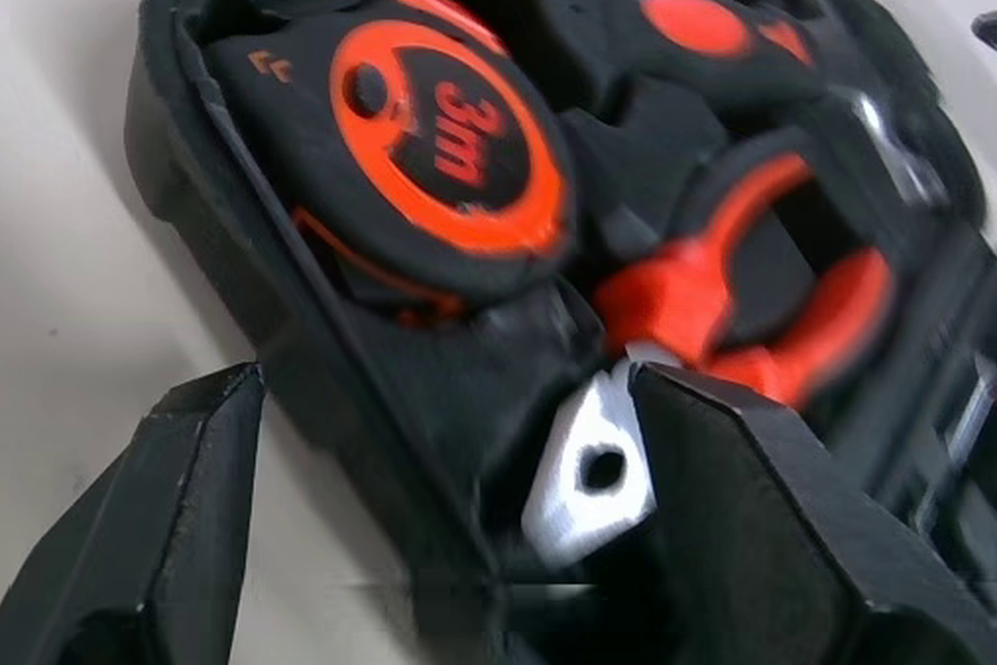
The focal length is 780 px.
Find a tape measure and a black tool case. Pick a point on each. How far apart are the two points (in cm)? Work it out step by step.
Tape measure: pixel (390, 117), depth ~ 11.9 cm
Black tool case: pixel (433, 416), depth ~ 11.0 cm
Offset in the image plane ~ 4.5 cm
Depth offset = 11.9 - 11.0 = 0.9 cm
Straight-line distance = sqrt(offset in the image plane**2 + depth offset**2) = sqrt(4.5**2 + 0.9**2) = 4.6 cm
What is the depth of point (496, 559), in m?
0.108
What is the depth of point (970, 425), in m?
0.175
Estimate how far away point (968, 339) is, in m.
0.184
